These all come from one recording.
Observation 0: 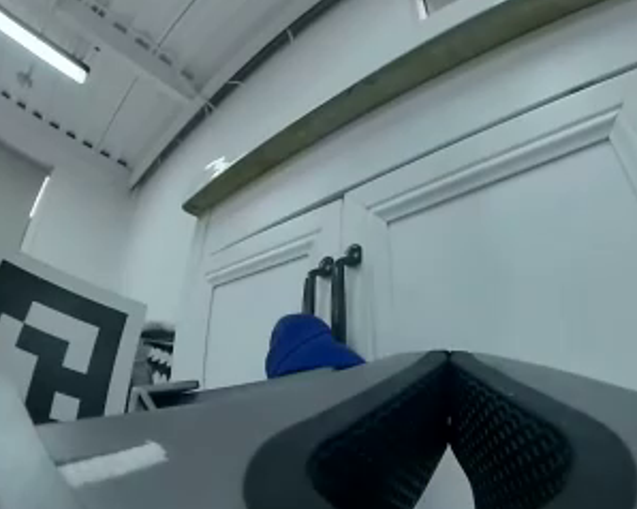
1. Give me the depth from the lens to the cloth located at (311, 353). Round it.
about 22 cm
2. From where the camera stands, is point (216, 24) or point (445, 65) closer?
point (445, 65)
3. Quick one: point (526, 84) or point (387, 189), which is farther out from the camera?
point (387, 189)
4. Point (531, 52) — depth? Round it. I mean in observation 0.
about 20 cm
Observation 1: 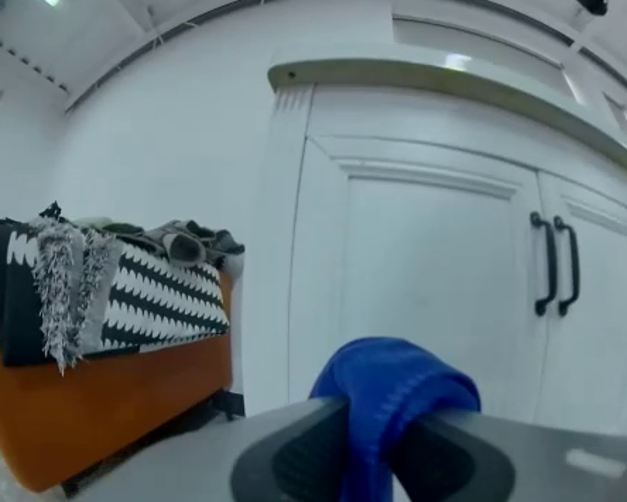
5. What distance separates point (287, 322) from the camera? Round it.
about 20 cm
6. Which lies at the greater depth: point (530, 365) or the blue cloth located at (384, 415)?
point (530, 365)
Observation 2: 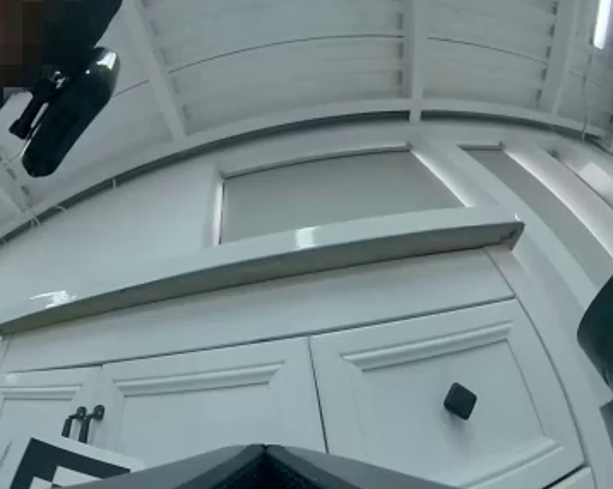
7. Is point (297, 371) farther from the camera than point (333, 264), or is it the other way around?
point (333, 264)
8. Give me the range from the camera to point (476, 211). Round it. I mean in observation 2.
about 39 cm
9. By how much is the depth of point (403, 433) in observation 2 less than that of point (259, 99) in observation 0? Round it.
193 cm
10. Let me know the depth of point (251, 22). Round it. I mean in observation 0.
about 222 cm
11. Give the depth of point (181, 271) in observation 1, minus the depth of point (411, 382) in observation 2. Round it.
25 cm
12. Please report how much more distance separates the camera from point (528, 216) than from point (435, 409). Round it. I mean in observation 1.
about 10 cm
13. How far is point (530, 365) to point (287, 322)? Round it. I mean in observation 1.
about 27 cm
